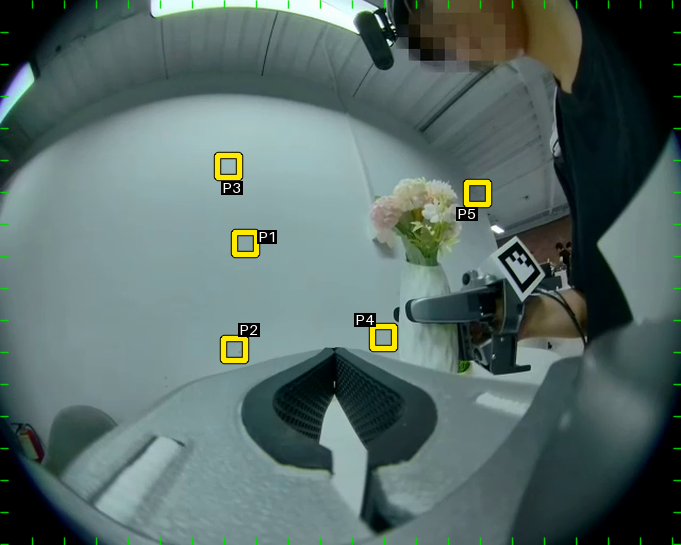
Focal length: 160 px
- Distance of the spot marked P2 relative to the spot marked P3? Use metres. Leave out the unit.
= 0.571
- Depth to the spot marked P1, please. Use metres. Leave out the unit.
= 0.406
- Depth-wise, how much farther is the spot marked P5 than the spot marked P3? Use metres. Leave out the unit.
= 1.077
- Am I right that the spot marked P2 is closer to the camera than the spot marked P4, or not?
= yes
